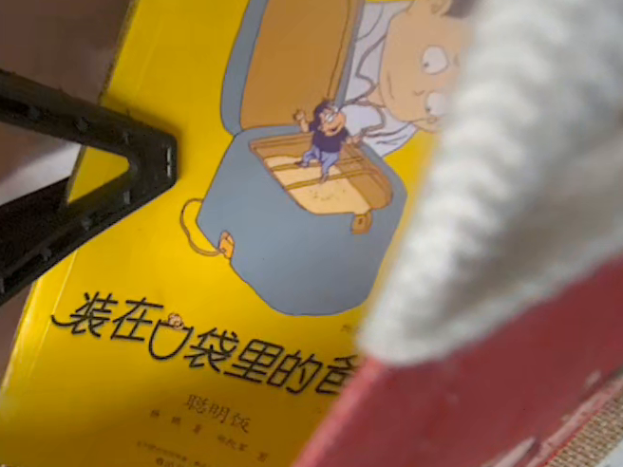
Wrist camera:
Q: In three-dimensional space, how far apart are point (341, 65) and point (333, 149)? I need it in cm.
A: Looks like 2.2 centimetres.
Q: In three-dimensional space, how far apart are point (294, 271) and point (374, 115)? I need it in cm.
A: Looks like 5.0 centimetres.
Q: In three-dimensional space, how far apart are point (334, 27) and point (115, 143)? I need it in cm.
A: Looks like 6.9 centimetres.
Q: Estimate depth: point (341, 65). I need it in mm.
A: 198 millimetres.
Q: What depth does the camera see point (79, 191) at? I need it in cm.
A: 17.4 centimetres or so.
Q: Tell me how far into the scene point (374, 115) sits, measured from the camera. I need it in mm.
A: About 206 millimetres from the camera.
